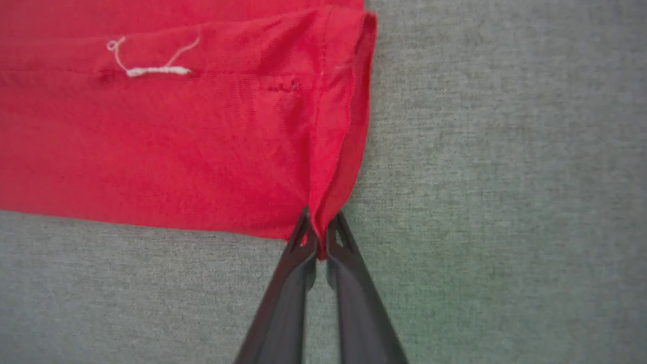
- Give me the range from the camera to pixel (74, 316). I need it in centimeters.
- 12.3 cm
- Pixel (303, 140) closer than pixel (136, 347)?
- yes
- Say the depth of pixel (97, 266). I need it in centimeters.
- 11.7 cm
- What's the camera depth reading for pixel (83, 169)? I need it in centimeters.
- 10.8 cm
